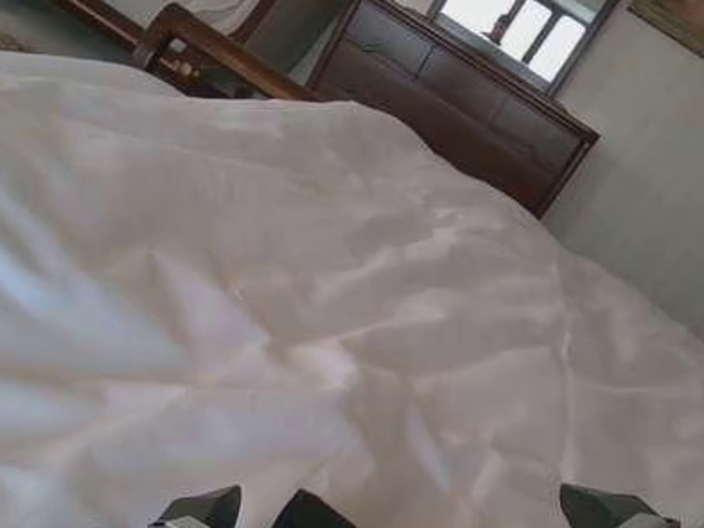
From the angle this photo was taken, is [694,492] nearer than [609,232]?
Yes

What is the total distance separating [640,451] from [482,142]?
2.504 metres

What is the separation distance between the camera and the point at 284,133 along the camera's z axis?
2.612 feet

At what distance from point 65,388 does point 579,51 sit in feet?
10.835

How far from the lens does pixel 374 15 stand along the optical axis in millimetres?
2979

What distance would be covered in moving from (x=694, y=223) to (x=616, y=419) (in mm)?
3003

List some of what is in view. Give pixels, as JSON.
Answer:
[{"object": "black cloth", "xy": [309, 527]}]

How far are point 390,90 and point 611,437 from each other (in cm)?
260.3

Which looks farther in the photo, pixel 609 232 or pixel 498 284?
pixel 609 232

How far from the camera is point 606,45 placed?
10.552 feet

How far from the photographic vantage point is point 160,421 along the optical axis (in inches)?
10.86

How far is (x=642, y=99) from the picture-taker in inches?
126.94

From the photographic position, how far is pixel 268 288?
0.469m

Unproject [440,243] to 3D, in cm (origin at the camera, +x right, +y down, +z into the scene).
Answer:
(10.1, -2.2, 80.8)

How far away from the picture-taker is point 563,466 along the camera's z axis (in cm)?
45.8

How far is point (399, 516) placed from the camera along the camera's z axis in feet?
0.960

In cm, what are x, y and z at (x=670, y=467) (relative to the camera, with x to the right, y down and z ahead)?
(27.1, 17.2, 57.9)
